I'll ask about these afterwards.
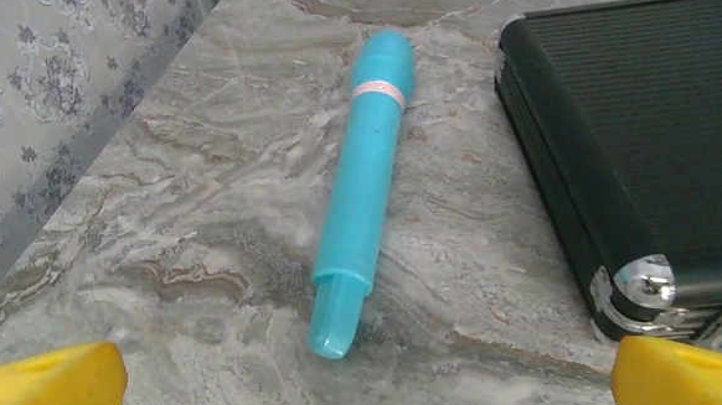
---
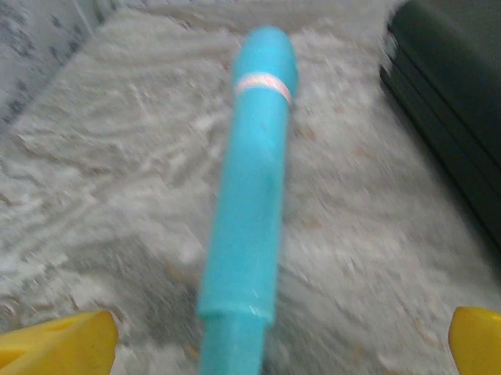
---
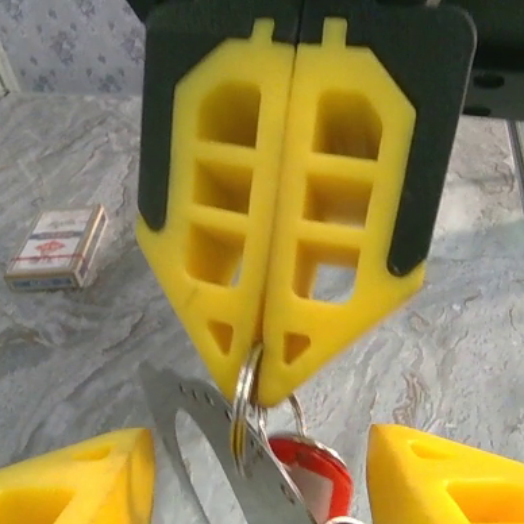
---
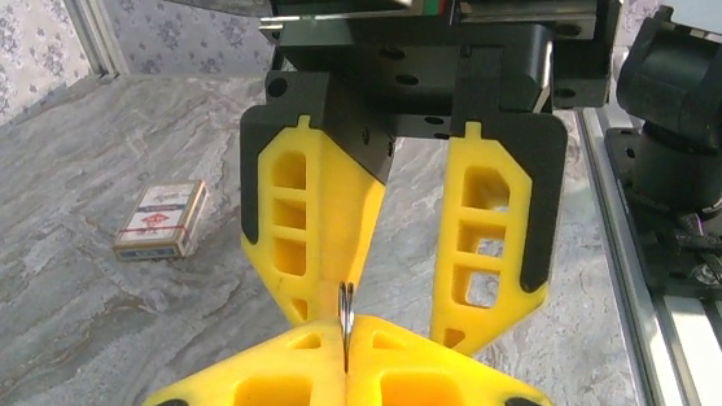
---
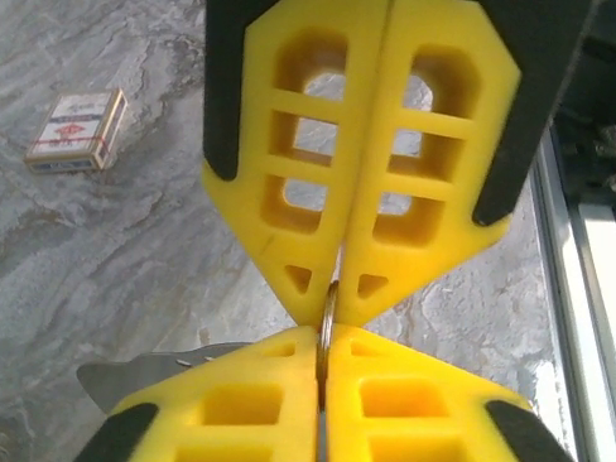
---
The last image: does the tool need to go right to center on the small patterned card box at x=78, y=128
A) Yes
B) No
B

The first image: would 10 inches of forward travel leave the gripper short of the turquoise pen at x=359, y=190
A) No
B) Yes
A

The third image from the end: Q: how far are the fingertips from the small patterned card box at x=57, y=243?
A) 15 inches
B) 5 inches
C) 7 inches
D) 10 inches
A

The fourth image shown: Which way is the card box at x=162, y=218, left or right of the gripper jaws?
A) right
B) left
B

